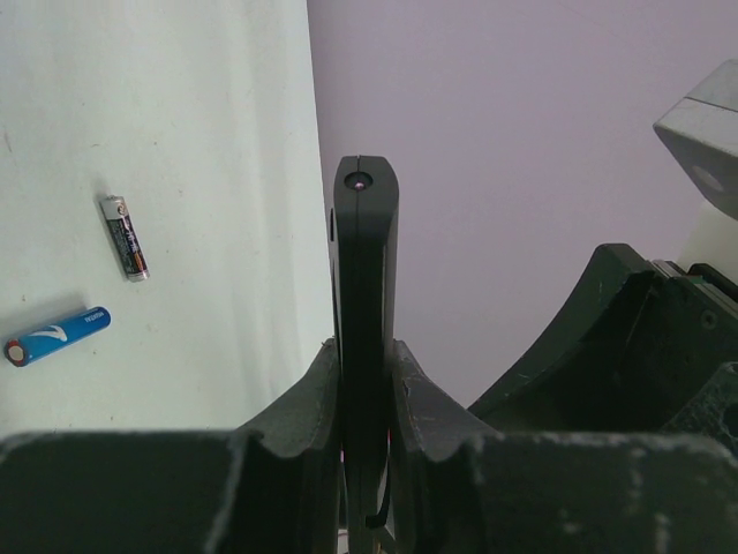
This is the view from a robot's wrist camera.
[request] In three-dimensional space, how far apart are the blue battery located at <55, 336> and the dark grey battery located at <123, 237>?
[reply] 6.2 cm
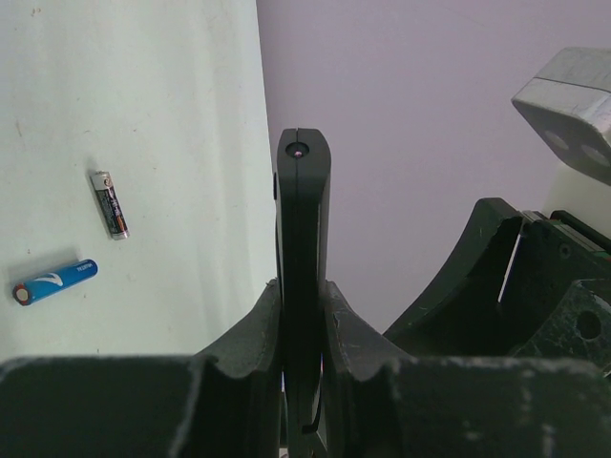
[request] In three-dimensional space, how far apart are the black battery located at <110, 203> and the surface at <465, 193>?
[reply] 60.9 cm
